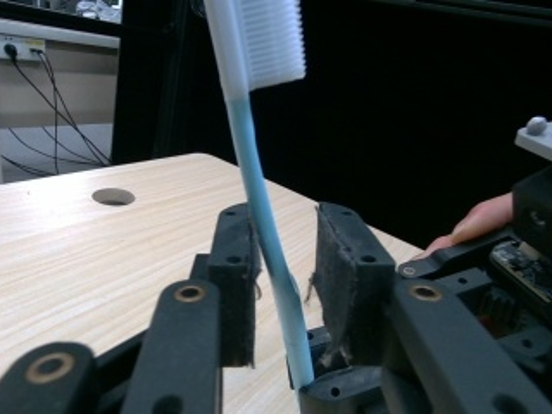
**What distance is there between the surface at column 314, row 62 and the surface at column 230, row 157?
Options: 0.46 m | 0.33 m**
0.46 m

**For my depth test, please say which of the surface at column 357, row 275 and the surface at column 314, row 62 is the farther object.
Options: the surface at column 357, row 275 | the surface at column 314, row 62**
the surface at column 314, row 62

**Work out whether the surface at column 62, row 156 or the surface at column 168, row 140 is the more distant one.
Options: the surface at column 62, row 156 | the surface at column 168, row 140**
the surface at column 62, row 156

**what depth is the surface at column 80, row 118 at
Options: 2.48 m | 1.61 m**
1.61 m

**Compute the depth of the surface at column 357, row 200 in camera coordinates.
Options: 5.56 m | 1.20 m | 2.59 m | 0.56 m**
1.20 m

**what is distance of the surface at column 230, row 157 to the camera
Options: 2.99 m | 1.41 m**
1.41 m

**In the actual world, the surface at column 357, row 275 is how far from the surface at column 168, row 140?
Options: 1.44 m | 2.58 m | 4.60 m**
1.44 m

